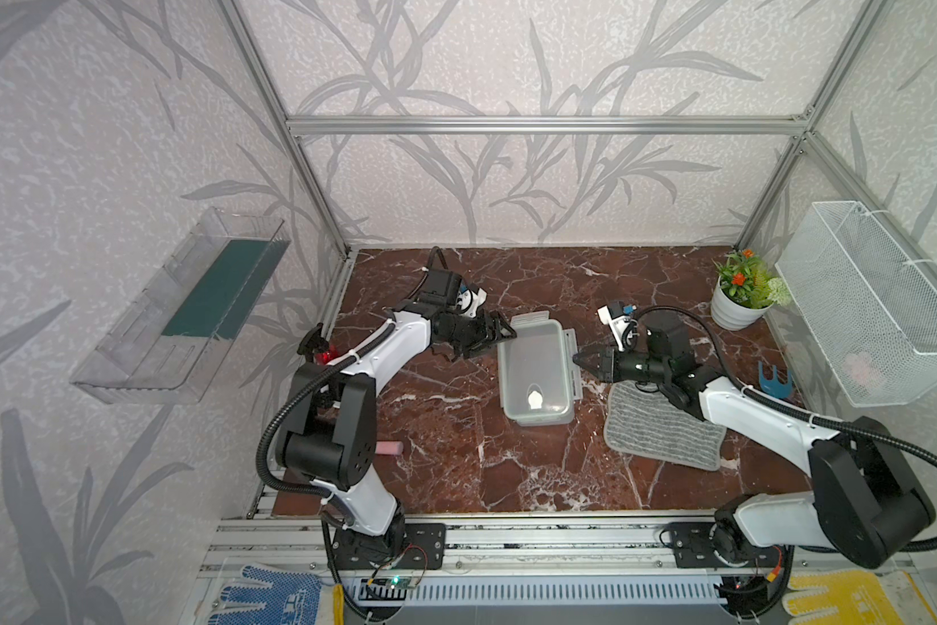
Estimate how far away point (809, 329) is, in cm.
81.7
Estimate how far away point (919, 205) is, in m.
0.722
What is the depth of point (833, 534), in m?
0.456
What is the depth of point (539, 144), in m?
1.025
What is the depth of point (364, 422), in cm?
47.6
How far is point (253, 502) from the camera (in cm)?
84.4
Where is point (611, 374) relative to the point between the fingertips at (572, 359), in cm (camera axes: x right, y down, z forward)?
5.7, 0.9, -9.3
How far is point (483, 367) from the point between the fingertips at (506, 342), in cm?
13.1
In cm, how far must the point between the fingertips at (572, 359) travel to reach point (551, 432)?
17.9
